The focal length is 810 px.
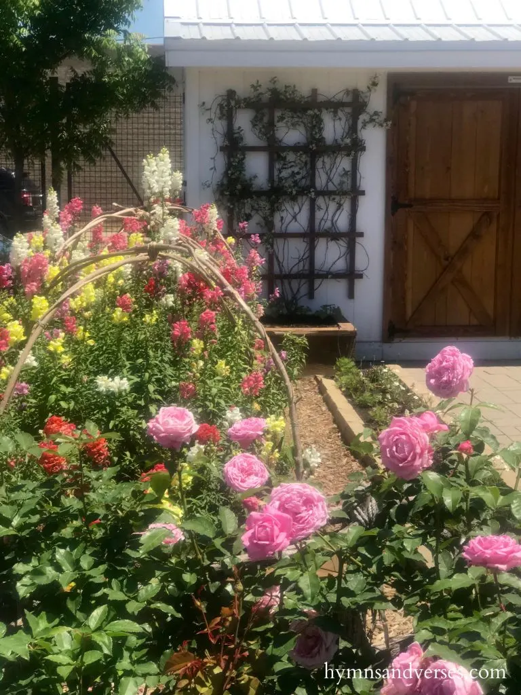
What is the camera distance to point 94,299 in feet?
12.3

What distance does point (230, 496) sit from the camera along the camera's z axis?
112 inches

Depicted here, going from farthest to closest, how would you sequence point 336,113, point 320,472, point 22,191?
point 22,191 → point 336,113 → point 320,472

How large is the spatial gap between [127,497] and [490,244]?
6195mm

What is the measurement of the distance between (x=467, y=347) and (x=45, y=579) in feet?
21.2

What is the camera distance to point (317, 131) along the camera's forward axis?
7.24 meters

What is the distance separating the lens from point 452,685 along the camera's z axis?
1.33 metres

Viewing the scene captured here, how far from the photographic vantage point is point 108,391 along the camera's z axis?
9.62 ft

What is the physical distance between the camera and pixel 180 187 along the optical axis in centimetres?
494

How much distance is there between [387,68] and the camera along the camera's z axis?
7.02 meters

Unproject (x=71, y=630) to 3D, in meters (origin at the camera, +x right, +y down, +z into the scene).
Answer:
(-0.37, 0.55, 1.57)

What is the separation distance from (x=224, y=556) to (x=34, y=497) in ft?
1.56

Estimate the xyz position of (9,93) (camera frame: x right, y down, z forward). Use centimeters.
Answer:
(-346, -350, 1112)

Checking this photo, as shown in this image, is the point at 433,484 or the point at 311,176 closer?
the point at 433,484

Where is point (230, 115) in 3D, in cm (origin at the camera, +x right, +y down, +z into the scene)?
(-27, -206, 716)

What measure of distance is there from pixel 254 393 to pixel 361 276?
423 centimetres

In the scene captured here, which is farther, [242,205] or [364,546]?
[242,205]

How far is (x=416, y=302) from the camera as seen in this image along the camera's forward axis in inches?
300

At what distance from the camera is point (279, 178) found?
732 centimetres

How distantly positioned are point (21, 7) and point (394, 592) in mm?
10398

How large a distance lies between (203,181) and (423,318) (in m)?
2.43

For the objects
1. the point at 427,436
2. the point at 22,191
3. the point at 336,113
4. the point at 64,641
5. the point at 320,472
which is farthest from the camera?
the point at 22,191

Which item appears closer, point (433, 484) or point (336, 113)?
point (433, 484)
